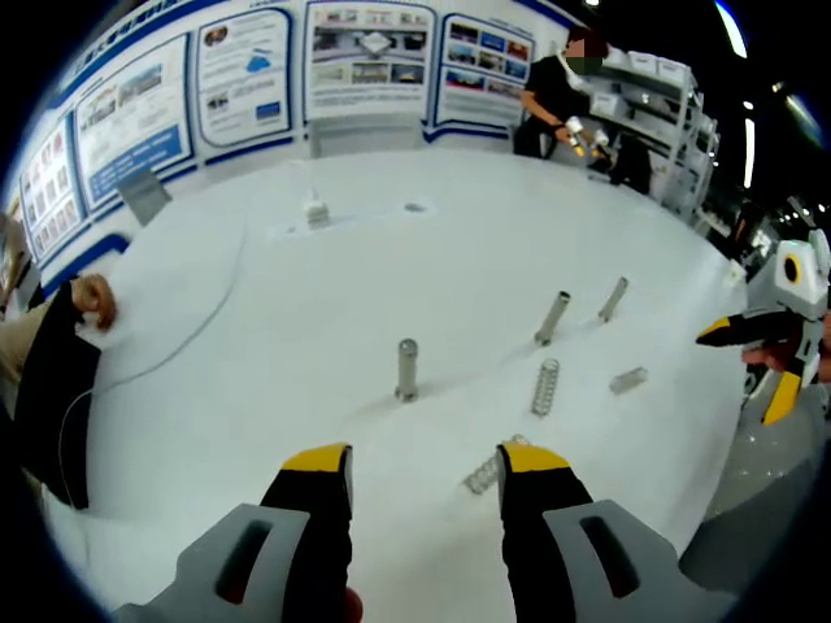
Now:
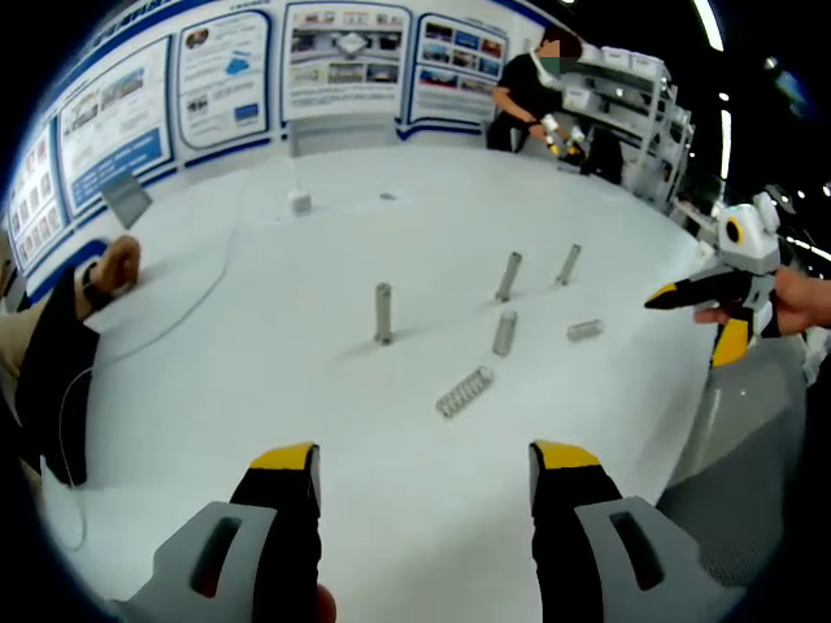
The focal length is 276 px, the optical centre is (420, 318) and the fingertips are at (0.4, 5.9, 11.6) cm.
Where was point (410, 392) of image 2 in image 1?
[435, 462]
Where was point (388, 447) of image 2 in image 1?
[407, 525]
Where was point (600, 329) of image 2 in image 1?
[643, 377]
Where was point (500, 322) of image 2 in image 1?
[540, 373]
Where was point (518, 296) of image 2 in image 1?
[559, 337]
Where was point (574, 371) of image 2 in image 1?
[615, 431]
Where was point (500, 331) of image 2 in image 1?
[540, 385]
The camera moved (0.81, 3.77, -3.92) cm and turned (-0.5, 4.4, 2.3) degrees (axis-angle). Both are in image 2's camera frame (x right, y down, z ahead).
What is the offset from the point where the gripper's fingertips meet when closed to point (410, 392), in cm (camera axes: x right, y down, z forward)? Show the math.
Match in image 1: (435, 462)
Lens distortion: too large to triangulate
Depth ≈ 20.6 cm
Right of the camera ≈ -0.7 cm
Down from the camera ≈ 5.7 cm
From the fingertips = (right, down, depth) − fingertips = (-0.7, 5.7, 20.6) − (0.4, 5.9, 11.6) = (-1.1, -0.2, 9.0) cm
Would closing now pinch that exact spot? no
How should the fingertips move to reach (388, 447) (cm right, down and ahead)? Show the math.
Match in image 1: (407, 525)
Lens distortion: too large to triangulate
Depth ≈ 17.3 cm
Right of the camera ≈ -2.2 cm
Down from the camera ≈ 8.8 cm
From the fingertips = (right, down, depth) − fingertips = (-2.2, 8.8, 17.3) − (0.4, 5.9, 11.6) = (-2.6, 2.9, 5.7) cm
Would closing now pinch that exact spot? no
